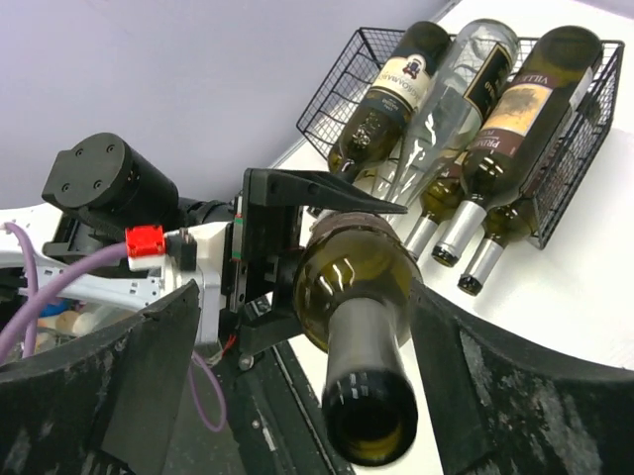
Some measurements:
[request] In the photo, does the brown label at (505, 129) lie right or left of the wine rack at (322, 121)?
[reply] right
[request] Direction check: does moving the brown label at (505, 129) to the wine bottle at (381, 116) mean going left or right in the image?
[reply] left
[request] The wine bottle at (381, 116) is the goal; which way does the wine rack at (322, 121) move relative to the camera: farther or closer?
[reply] closer
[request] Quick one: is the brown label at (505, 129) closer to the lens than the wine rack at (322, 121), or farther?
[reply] closer
